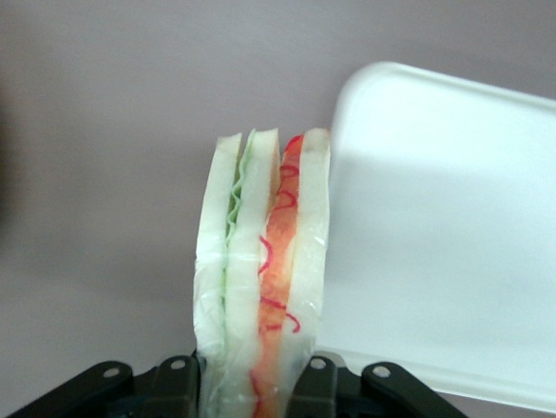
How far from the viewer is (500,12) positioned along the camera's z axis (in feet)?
0.838

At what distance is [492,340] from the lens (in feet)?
1.084

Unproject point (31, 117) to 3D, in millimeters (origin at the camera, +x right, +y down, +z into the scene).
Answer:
(-191, -71, 290)

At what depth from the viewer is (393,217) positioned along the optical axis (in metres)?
0.300

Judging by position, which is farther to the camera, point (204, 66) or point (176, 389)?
point (204, 66)

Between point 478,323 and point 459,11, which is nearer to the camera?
point 459,11

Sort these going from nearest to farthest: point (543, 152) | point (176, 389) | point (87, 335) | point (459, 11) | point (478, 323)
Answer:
1. point (176, 389)
2. point (459, 11)
3. point (543, 152)
4. point (478, 323)
5. point (87, 335)

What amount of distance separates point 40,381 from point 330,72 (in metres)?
0.396

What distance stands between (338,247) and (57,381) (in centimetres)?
30.7

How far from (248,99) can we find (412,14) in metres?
0.130

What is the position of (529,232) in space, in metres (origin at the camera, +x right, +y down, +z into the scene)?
(0.209, 0.020, 0.299)

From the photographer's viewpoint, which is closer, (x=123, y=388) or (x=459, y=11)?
(x=123, y=388)

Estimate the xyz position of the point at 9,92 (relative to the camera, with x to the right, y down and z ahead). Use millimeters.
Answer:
(-204, -88, 285)

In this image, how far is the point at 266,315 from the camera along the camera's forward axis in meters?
0.115

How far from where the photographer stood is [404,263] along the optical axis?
0.312 metres

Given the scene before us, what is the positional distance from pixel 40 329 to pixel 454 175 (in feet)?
1.291

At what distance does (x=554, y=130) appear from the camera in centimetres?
27.5

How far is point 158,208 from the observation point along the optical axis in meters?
0.308

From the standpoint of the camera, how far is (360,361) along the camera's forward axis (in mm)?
341

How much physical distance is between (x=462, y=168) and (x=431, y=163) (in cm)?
2.5

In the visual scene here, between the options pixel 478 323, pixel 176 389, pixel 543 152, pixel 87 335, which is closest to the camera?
pixel 176 389

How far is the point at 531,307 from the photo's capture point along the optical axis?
31.9cm

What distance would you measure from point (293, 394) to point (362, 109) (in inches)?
8.99
